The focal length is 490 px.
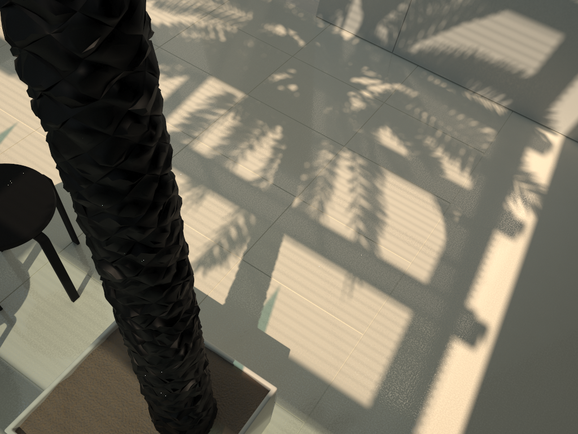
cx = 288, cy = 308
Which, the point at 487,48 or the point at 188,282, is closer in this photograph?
the point at 188,282

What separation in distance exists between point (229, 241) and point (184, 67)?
2235 mm

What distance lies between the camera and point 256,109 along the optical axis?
4.81 meters

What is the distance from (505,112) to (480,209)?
1.47 metres

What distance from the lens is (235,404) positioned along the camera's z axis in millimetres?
2686

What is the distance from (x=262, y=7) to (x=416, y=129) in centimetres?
244

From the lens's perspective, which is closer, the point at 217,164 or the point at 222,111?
the point at 217,164

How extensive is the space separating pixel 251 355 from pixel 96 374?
1139mm

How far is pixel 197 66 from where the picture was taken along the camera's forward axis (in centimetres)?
504

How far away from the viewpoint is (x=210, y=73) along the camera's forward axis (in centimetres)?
501

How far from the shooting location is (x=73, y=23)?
729 millimetres

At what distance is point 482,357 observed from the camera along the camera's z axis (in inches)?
146

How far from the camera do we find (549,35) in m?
4.65

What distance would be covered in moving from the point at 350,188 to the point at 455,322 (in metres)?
1.52

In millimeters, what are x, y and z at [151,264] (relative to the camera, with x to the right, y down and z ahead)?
(-352, -114, 1259)

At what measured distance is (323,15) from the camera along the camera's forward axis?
564 centimetres

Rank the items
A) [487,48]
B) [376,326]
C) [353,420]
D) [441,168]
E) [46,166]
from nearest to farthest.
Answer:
[353,420] < [376,326] < [46,166] < [441,168] < [487,48]

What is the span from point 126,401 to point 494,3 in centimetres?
492

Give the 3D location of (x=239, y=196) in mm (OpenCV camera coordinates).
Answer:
(-430, -960, 4234)

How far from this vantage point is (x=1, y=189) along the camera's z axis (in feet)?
10.1

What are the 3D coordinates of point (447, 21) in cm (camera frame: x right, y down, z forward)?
(162, -293, 502)

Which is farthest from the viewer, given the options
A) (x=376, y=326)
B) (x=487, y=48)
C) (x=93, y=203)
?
(x=487, y=48)
